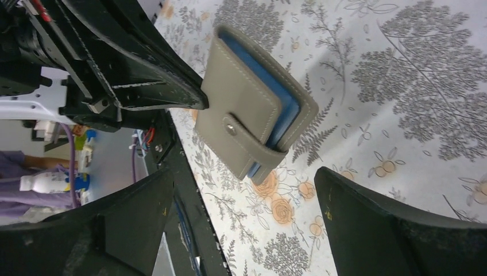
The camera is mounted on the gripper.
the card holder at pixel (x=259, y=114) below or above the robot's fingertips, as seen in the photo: above
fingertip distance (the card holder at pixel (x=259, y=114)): 4 centimeters
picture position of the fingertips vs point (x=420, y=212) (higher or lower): higher
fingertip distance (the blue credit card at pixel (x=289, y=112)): 5 centimeters
